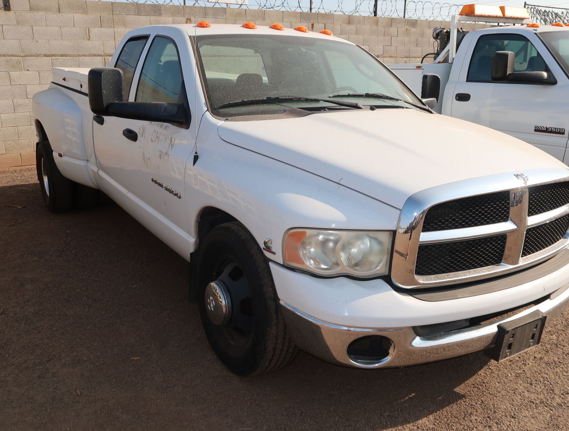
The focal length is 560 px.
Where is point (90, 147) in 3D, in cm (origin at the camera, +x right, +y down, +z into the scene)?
(-173, -61, 500)

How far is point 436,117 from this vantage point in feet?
11.9

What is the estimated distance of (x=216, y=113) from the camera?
3.25 metres

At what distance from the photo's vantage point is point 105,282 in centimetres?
435

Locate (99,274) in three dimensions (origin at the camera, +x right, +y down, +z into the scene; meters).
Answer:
(-1.49, 0.48, 4.52)

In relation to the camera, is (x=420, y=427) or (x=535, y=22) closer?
(x=420, y=427)

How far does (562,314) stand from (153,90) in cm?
316

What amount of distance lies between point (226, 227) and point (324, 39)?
6.55ft

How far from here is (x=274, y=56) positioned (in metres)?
3.72

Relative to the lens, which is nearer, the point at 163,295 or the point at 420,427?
the point at 420,427

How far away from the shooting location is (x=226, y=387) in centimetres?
298

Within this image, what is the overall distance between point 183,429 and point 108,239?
3.07 metres

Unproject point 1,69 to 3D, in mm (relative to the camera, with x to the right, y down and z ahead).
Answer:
(-4233, -2185, 8408)

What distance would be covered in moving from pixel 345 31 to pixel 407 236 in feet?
32.9

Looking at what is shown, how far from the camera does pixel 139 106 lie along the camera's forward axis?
3.29 meters

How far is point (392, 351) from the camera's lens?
2.38 m

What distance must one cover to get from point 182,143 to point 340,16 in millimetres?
8916

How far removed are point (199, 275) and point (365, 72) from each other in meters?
2.00

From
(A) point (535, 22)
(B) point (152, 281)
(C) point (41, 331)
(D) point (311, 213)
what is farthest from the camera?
(A) point (535, 22)

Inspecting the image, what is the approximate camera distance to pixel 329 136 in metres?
2.90

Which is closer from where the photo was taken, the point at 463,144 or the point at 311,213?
the point at 311,213

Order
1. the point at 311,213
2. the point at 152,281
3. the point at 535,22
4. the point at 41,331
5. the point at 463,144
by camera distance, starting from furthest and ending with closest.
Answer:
the point at 535,22, the point at 152,281, the point at 41,331, the point at 463,144, the point at 311,213

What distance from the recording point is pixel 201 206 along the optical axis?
3144mm
